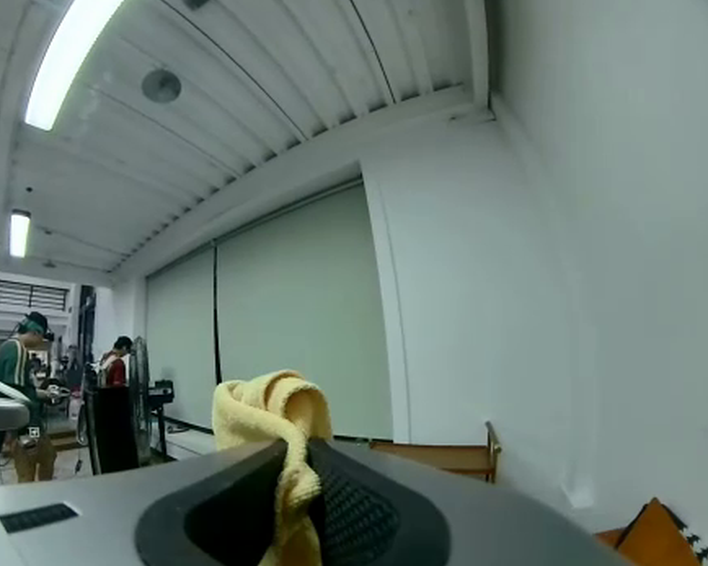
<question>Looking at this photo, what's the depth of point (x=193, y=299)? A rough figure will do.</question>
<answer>250 cm</answer>
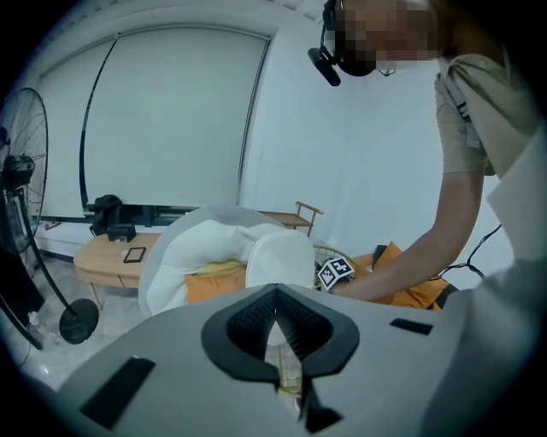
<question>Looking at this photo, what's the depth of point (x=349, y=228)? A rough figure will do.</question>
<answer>131 cm</answer>
